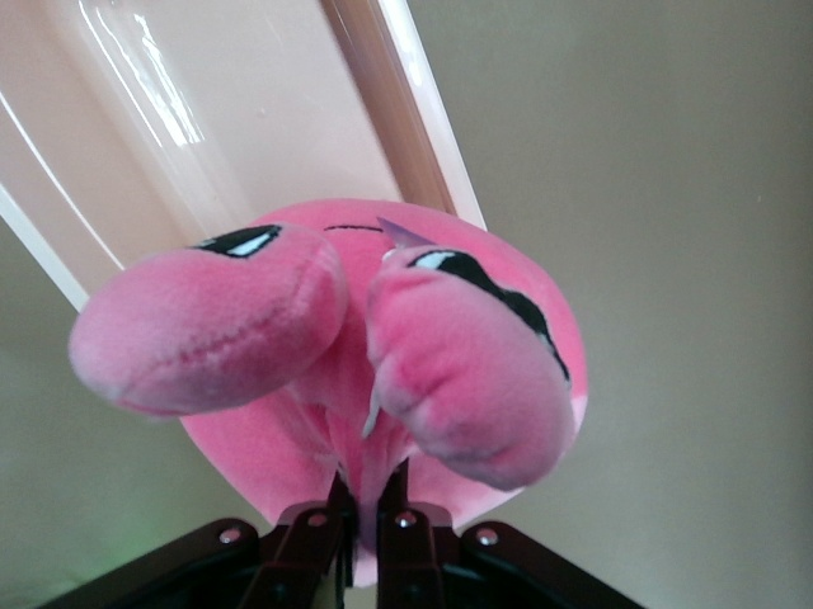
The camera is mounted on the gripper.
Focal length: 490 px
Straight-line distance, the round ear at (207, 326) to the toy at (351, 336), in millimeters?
About 41 millimeters.
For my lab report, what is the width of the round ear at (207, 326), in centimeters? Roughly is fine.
4 centimeters wide.
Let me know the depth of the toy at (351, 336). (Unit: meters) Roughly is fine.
About 0.13 meters.
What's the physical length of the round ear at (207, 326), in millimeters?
I make the round ear at (207, 326) about 58 millimeters.
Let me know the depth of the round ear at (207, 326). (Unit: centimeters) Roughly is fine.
It's about 10 centimeters away.
